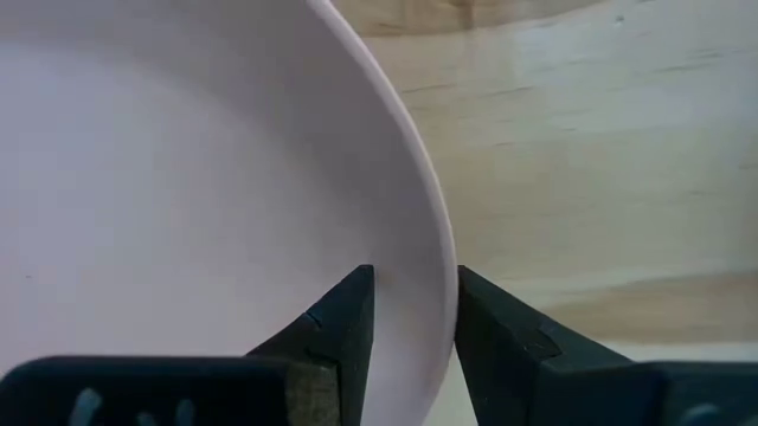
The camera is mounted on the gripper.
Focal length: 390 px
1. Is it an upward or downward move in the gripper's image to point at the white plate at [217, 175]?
Camera frame says up.
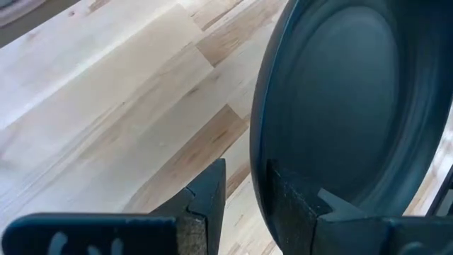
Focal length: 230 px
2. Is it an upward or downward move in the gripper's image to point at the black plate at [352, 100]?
Camera frame says up.
